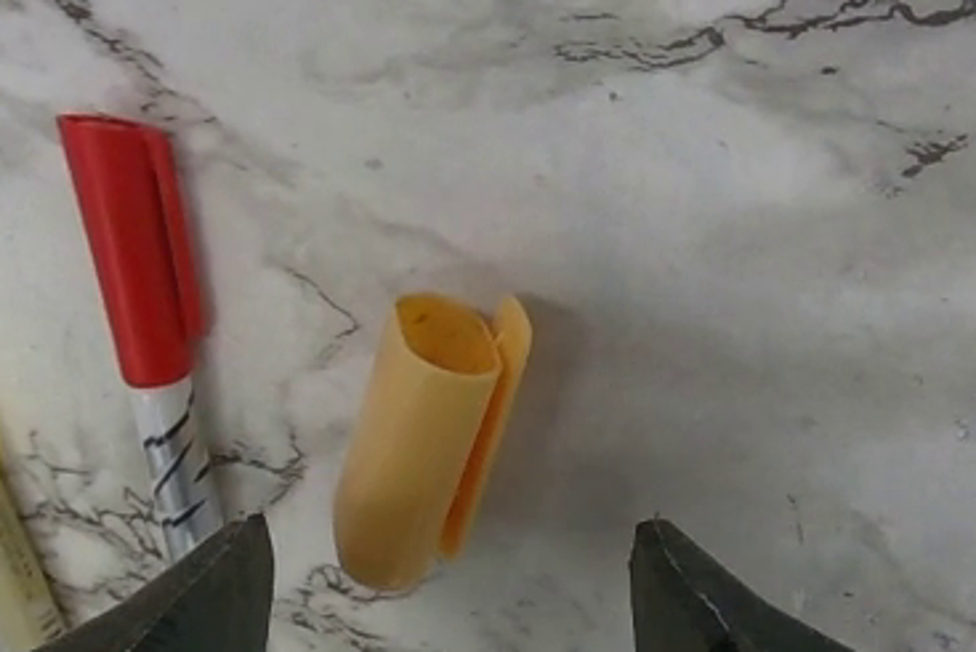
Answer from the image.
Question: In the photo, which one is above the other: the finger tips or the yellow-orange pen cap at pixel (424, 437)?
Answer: The yellow-orange pen cap at pixel (424, 437) appears above the finger tips in the photo.

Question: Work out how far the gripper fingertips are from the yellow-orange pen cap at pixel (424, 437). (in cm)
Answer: Roughly 2 centimetres.

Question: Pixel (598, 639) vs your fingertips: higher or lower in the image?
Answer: Pixel (598, 639) is lower in the image.

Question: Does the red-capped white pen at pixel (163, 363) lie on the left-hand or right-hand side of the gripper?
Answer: Hmm, left.

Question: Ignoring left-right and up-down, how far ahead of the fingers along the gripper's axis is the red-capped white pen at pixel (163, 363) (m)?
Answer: Approximately 0.03 metres.

